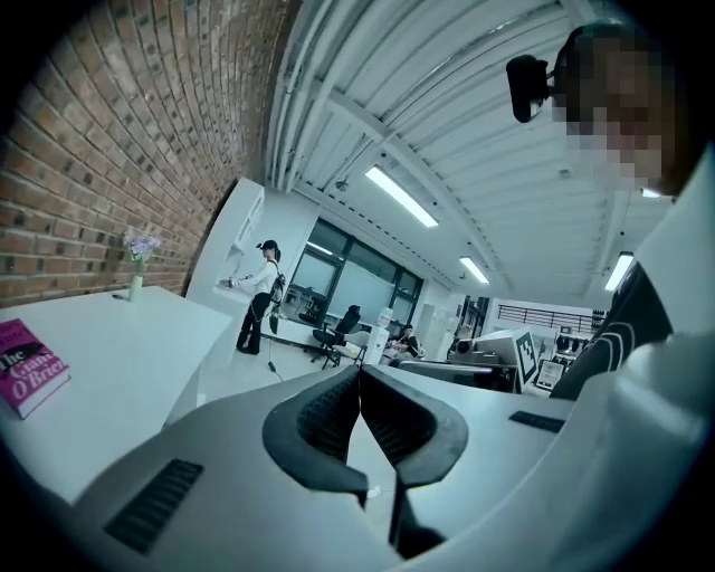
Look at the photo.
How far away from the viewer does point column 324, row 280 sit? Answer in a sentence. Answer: Point column 324, row 280 has a depth from the camera of 374.1cm.
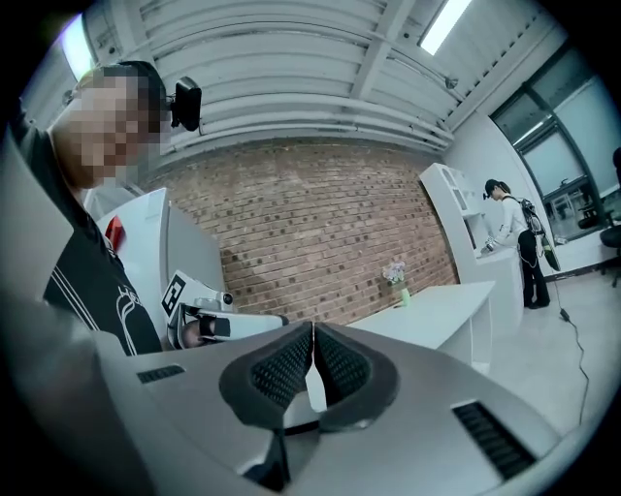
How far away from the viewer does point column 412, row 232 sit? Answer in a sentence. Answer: Point column 412, row 232 has a depth from the camera of 131.3cm.
